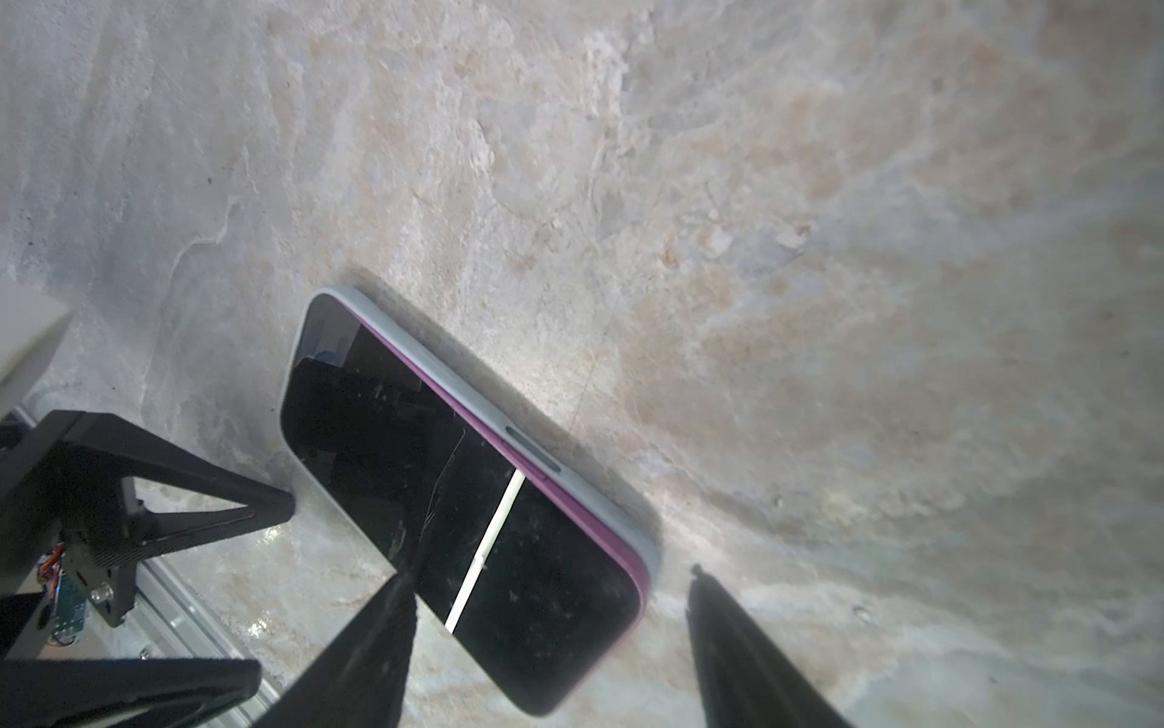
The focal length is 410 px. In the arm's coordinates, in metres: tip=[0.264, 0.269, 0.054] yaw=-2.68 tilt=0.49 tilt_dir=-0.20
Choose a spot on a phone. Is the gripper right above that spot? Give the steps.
Phone: pixel (531, 565)
Going straight down, the gripper lands at: (579, 541)
Gap right in the image ≈ -0.016 m
Gap up in the image ≈ -0.011 m
Image right, in the arm's axes = (cos(yaw), sin(yaw)) = (cos(-2.68), sin(-2.68)) = (-0.895, -0.445)
Image up, in the arm's axes = (-sin(yaw), cos(yaw)) = (0.445, -0.895)
Move = gap right · image right + gap up · image up = -0.016 · (-0.895, -0.445) + (-0.011) · (0.445, -0.895) = (0.009, 0.017) m
Goal = tip + move = (0.264, 0.269) + (0.009, 0.017) = (0.273, 0.286) m
Distance to move = √(0.009² + 0.017²) = 0.019 m
Lined up (within 0.02 m)? 0.019 < 0.02, so yes
